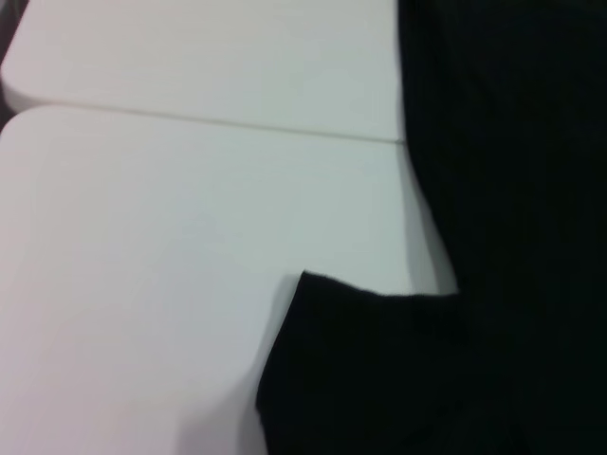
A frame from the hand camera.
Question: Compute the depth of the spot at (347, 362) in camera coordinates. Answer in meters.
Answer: about 0.272 meters

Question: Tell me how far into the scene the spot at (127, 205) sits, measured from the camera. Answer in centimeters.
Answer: about 30.6 centimeters

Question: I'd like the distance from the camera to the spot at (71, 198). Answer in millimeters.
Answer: about 301 millimeters

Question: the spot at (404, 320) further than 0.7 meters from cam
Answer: no

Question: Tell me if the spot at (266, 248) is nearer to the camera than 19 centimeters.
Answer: no

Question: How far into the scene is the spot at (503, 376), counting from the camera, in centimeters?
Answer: about 28.4 centimeters

